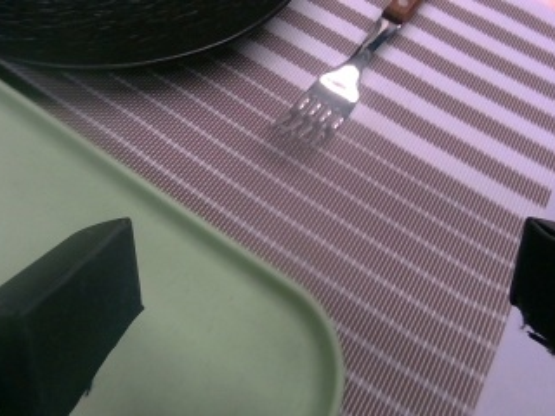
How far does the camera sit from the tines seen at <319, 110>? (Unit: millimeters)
183 millimeters
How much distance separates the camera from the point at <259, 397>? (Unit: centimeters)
13 centimeters
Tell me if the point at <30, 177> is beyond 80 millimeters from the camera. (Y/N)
Y
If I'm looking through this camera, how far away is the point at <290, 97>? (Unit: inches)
7 inches
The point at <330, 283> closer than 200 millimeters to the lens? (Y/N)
Y
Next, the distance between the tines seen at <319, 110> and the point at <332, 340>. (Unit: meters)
0.11 meters
